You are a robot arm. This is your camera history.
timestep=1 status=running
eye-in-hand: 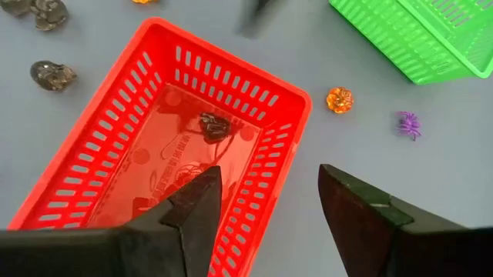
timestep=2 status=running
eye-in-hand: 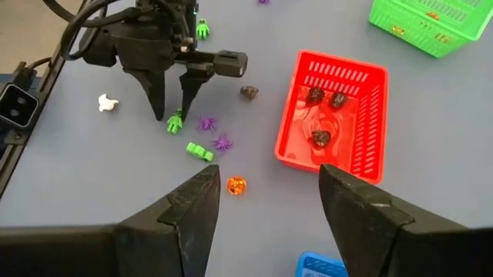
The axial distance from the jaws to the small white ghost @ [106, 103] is 9.4 inches.
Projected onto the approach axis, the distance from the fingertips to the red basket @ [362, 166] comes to 6.5 inches.
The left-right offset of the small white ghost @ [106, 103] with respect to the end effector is 7.9 inches to the left.
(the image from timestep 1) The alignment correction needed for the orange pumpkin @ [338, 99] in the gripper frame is 2.8 inches to the right and 0.3 inches up.
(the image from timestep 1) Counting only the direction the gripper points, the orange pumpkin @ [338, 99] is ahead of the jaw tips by 4.9 inches.
